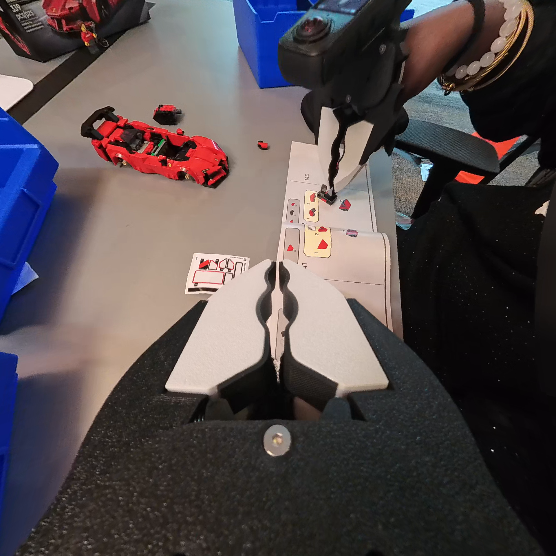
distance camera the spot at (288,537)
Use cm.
3.8

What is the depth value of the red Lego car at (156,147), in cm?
32.4

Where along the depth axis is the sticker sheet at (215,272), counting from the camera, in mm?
264

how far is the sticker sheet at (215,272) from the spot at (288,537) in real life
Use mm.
242

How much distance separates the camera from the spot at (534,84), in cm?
22.7

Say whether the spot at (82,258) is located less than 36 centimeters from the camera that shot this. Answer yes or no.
yes

